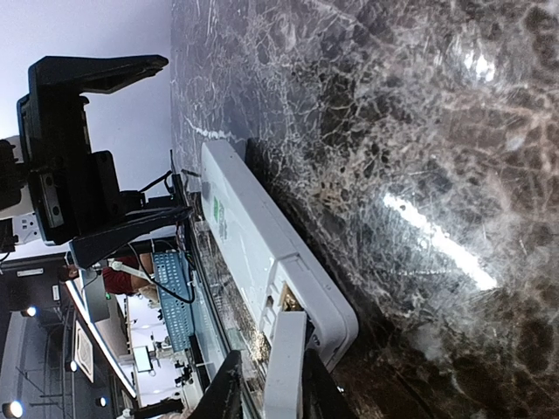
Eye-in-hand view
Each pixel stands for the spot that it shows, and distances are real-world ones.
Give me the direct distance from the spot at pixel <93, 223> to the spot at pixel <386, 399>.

19.9cm

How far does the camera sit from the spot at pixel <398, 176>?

6.6cm

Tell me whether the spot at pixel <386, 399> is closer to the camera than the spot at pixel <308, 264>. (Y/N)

Y

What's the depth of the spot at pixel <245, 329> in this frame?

23.0cm

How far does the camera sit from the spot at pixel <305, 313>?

8.9cm

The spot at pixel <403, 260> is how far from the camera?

6.8cm

